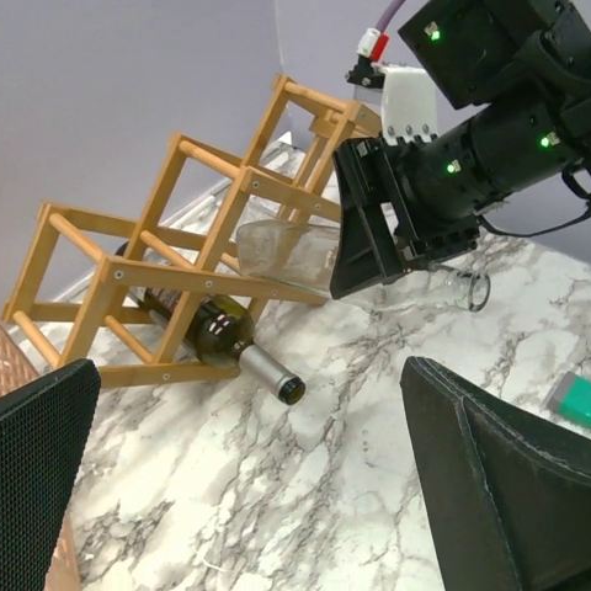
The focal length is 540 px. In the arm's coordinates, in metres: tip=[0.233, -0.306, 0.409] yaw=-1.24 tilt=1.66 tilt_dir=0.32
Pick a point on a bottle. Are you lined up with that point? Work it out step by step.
Bottle: pixel (221, 331)
Going straight down, the gripper lands: below the image
Gap right in the image ≈ -0.074 m
Gap up in the image ≈ 0.275 m
Image right, in the arm's axes = (cos(yaw), sin(yaw)) = (cos(-1.24), sin(-1.24)) = (0.325, -0.946)
Image up, in the arm's axes = (-sin(yaw), cos(yaw)) = (0.946, 0.325)
Move = gap right × image right + gap up × image up = -0.074 × (0.325, -0.946) + 0.275 × (0.946, 0.325) = (0.236, 0.159) m
Target = tip + move = (0.233, -0.306) + (0.236, 0.159) = (0.469, -0.147) m
Length of the move = √(0.236² + 0.159²) = 0.285 m
Lined up (within 0.02 m)? 0.285 ≥ 0.02, so no
